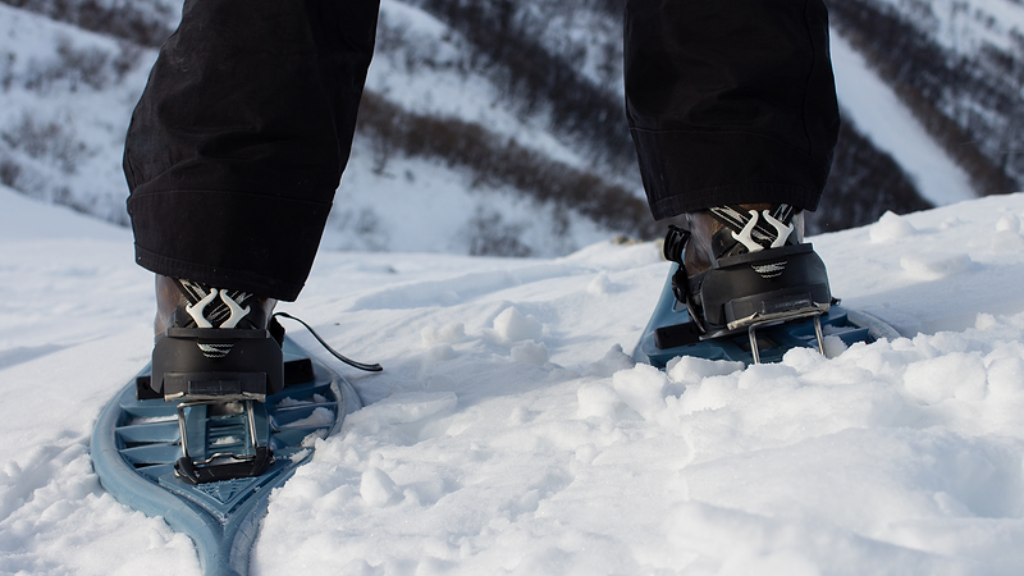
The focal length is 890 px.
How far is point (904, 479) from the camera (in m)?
0.41
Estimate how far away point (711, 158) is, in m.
0.63
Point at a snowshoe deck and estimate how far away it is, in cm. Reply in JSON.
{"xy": [737, 346], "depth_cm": 71.7}
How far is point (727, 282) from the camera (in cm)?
64.6
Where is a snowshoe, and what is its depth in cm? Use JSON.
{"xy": [744, 292], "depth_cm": 64.0}
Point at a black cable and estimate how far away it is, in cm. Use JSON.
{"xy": [332, 350], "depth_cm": 80.5}
